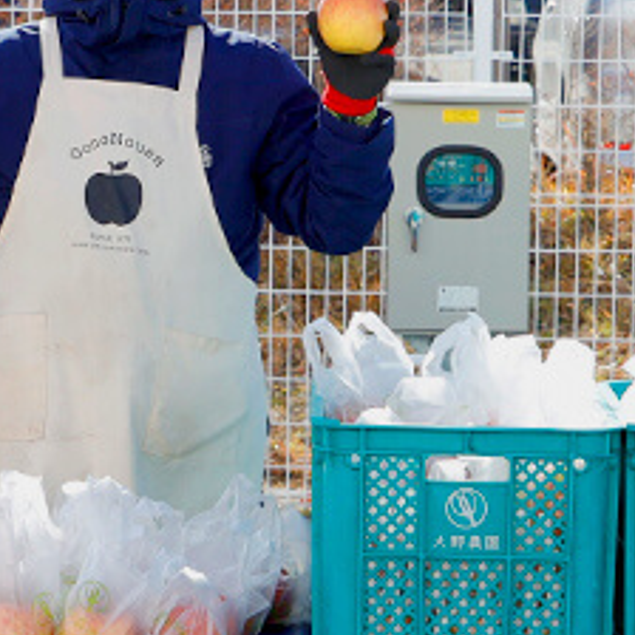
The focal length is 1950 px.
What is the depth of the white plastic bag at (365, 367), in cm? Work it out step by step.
Opposite edges: (307, 366), (415, 366)
Real size ≈ 16.1 cm
Apparent size = 415 - 307 = 108 px
Depth = focal length * real size / apparent size = 1950 * 16.1 / 108 = 290.7 cm
